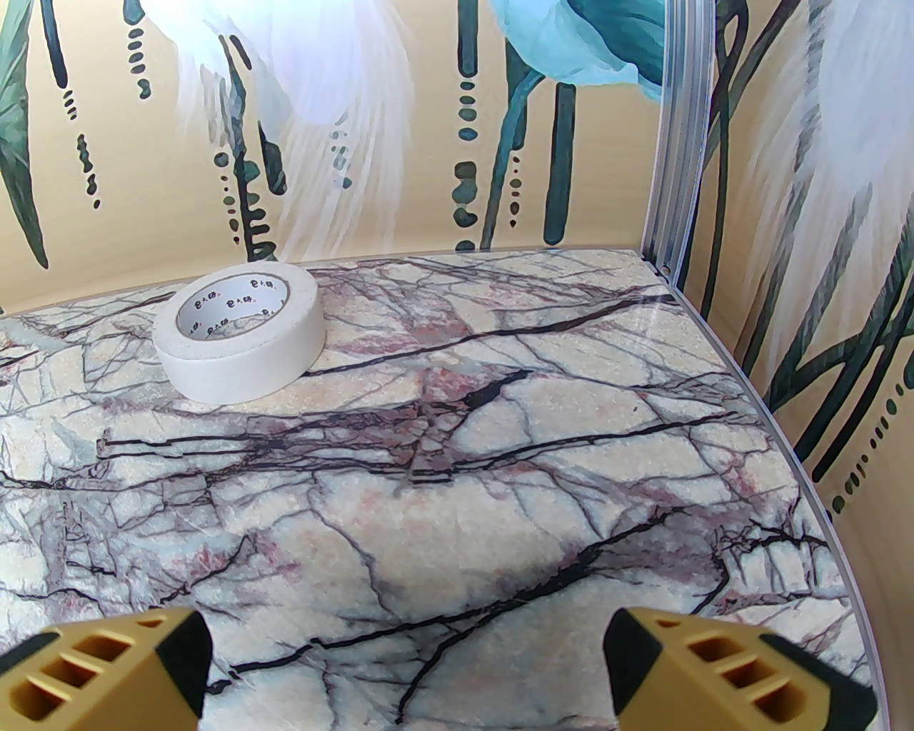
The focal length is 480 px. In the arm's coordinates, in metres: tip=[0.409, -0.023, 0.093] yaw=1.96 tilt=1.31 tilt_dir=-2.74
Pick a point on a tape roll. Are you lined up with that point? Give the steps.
Tape roll: at (277, 331)
Spot straight below the gripper: (430, 682)
Error right in the picture ≈ -0.084 m
Error up in the picture ≈ 0.182 m
Picture right, in the arm's axes = (cos(yaw), sin(yaw)) = (cos(1.96), sin(1.96)) = (-0.379, 0.925)
Picture up, in the arm's axes = (-sin(yaw), cos(yaw)) = (-0.925, -0.379)
Move = error right × picture right + error up × picture up = -0.084 × (-0.379, 0.925) + 0.182 × (-0.925, -0.379) = (-0.137, -0.147) m
New position = tip + move = (0.409, -0.023) + (-0.137, -0.147) = (0.272, -0.170) m
Distance to move = √((-0.137)² + (-0.147)²) = 0.201 m
Lined up (within 0.02 m)? 0.201 ≥ 0.02, so no
